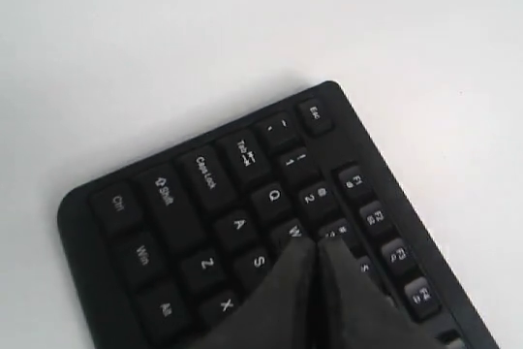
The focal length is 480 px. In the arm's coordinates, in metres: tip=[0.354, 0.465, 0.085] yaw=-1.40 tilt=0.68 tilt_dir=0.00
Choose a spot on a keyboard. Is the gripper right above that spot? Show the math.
Keyboard: at (172, 237)
Going straight down, the gripper lands at: (277, 307)
Gap right in the image ≈ -0.046 m
Gap up in the image ≈ 0.026 m
Image right, in the arm's axes = (cos(yaw), sin(yaw)) = (cos(-1.40), sin(-1.40)) = (0.170, -0.985)
Image up, in the arm's axes = (-sin(yaw), cos(yaw)) = (0.985, 0.170)
Move = gap right * image right + gap up * image up = -0.046 * (0.170, -0.985) + 0.026 * (0.985, 0.170) = (0.018, 0.050) m
Goal = tip + move = (0.354, 0.465) + (0.018, 0.050) = (0.372, 0.515) m
Length of the move = sqrt(0.018^2 + 0.050^2) = 0.053 m
Lined up (within 0.02 m)? 0.053 >= 0.02, so no
